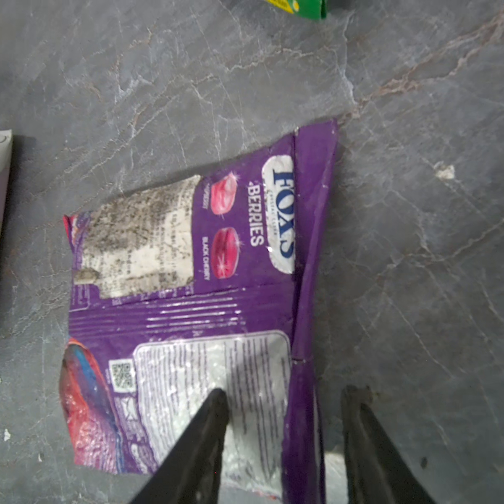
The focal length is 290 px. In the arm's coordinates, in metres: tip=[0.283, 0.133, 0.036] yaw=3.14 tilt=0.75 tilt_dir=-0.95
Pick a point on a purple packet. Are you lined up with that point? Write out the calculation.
Purple packet: at (196, 263)
Spot straight below the gripper: (278, 404)
Offset right in the picture ≈ -0.031 m
Offset up in the picture ≈ 0.044 m
Picture right, in the arm's axes = (cos(yaw), sin(yaw)) = (cos(3.14), sin(3.14)) = (-1.000, 0.002)
Picture up, in the arm's axes = (-sin(yaw), cos(yaw)) = (-0.002, -1.000)
Move = offset right · picture right + offset up · picture up = -0.031 · (-1.000, 0.002) + 0.044 · (-0.002, -1.000) = (0.031, -0.044) m
New position = tip + move = (0.283, 0.133) + (0.031, -0.044) = (0.314, 0.089) m
Distance to move = √(0.031² + (-0.044)²) = 0.054 m
Lined up (within 0.02 m)? 0.054 ≥ 0.02, so no
